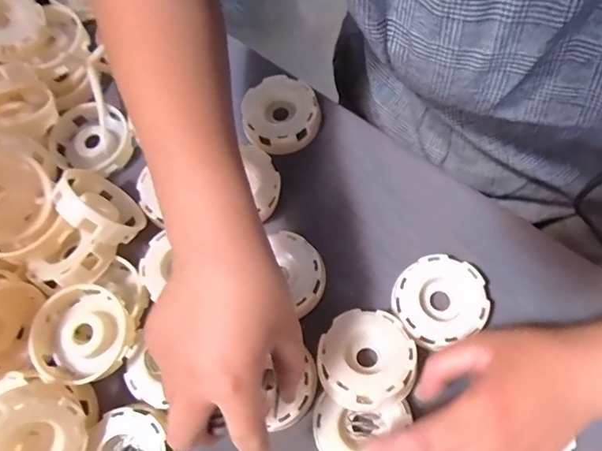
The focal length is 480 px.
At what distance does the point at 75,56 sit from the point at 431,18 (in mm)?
347

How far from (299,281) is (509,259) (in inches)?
6.33

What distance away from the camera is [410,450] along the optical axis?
0.249 m

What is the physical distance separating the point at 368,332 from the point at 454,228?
0.359 feet

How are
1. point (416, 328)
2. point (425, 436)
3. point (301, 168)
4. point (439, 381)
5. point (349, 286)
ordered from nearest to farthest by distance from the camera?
point (425, 436) → point (439, 381) → point (416, 328) → point (349, 286) → point (301, 168)

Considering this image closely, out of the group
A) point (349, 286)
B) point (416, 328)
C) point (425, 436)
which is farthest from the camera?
point (349, 286)

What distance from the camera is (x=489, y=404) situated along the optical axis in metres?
0.243

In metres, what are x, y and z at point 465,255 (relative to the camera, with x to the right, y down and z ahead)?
(0.127, 0.023, 0.360)

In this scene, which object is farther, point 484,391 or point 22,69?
point 22,69

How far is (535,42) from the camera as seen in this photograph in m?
0.216

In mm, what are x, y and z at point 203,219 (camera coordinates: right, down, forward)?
(-52, -3, 258)

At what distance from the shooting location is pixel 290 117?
40.5cm

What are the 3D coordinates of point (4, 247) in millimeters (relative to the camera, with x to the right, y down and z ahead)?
(-214, 16, 354)

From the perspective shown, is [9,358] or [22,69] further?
[22,69]

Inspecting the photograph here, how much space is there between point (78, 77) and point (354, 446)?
0.398m

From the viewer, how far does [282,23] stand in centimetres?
126.2

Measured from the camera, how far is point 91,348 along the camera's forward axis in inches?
13.55

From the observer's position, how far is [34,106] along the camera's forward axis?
42.8 cm

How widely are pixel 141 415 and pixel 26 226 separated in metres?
0.170

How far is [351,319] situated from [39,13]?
0.386 metres

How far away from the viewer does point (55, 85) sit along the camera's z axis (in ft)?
1.483

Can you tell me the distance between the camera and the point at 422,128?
415 millimetres

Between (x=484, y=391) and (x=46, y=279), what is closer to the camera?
(x=484, y=391)
